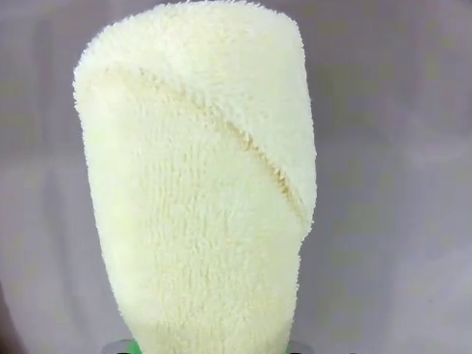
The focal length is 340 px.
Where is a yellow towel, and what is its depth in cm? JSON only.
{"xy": [193, 99], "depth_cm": 7.4}
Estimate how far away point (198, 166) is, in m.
0.079
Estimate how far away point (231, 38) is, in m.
0.072
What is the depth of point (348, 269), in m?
0.164
